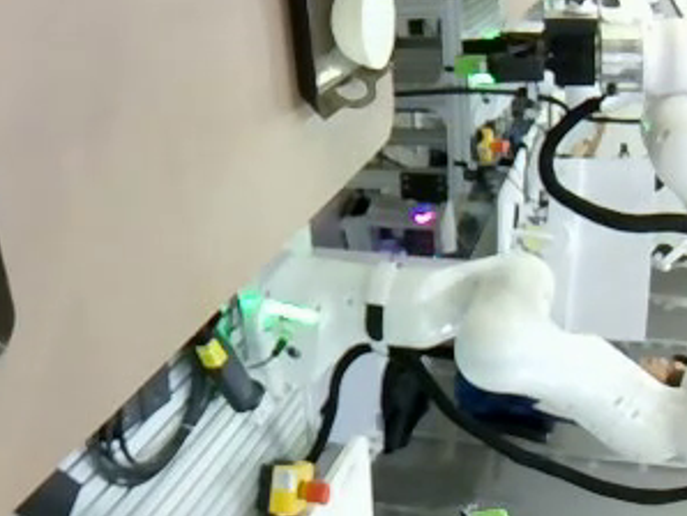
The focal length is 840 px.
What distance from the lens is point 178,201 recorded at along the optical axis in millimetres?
692

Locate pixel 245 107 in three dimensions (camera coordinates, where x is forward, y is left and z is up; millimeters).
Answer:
(796, 93, 146)

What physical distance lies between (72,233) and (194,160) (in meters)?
0.175

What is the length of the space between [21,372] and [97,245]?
0.372ft

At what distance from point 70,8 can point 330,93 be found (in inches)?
17.65

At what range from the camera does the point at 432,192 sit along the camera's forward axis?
3016 millimetres

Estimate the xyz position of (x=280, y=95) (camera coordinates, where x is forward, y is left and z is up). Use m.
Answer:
(0.874, 0.065, 0.172)

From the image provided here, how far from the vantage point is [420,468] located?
424.0 cm

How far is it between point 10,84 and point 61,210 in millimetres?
103

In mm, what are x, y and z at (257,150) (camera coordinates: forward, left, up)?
(826, 85, 107)

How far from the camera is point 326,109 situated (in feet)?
3.102

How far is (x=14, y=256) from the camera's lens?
1.708ft

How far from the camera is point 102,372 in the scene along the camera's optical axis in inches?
24.42

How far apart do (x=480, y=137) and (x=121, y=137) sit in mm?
2263

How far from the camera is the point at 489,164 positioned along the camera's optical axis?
281.3cm

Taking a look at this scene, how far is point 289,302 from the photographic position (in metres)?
1.283

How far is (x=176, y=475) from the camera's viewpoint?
105.5 centimetres
